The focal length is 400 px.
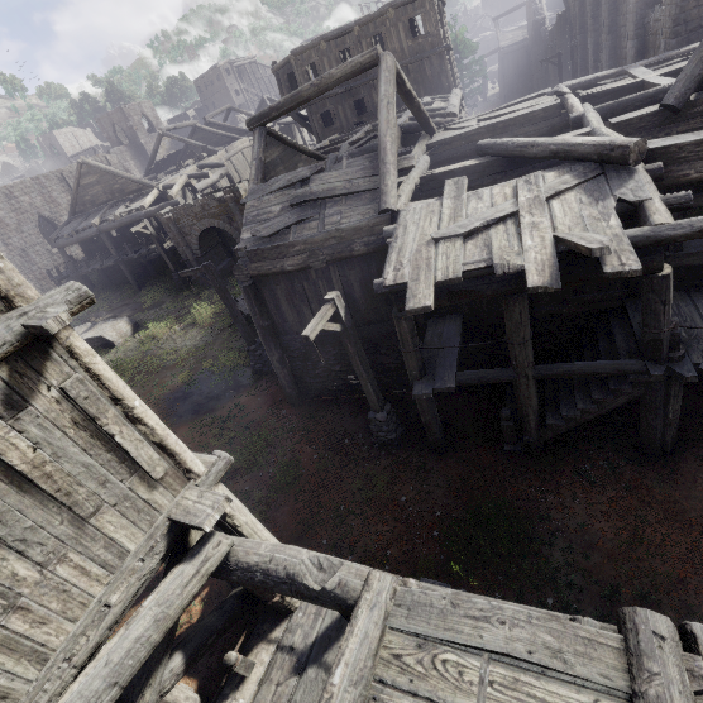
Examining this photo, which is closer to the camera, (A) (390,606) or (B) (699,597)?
(A) (390,606)

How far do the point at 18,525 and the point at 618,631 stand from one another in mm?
5312

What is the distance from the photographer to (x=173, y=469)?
5.27 meters

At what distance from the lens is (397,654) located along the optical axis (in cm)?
358

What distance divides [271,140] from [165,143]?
6132 centimetres

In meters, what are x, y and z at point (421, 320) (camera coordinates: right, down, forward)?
(1.91, -0.86, 10.85)

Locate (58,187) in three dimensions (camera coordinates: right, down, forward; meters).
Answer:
(-26.32, -14.86, 36.78)

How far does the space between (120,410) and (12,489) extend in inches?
46.0

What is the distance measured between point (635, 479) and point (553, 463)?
1.56 m

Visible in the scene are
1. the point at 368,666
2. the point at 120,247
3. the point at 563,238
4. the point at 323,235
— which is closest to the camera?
the point at 368,666

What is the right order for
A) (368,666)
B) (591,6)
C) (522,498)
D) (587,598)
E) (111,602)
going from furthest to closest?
(591,6) → (522,498) → (587,598) → (111,602) → (368,666)

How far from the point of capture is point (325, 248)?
10.4 m

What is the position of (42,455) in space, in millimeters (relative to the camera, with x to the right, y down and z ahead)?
(-2951, 986, 3980)

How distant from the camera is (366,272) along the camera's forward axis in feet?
34.7

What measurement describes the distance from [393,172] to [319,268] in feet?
9.98

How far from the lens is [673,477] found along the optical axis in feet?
26.7

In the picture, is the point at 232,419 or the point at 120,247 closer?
the point at 232,419

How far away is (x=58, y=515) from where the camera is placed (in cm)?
415

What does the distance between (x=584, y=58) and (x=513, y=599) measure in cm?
3628

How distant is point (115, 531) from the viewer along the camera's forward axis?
15.2ft

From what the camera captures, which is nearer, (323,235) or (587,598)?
(587,598)

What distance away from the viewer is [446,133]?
1484 centimetres

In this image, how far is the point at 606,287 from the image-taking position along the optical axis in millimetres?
8946
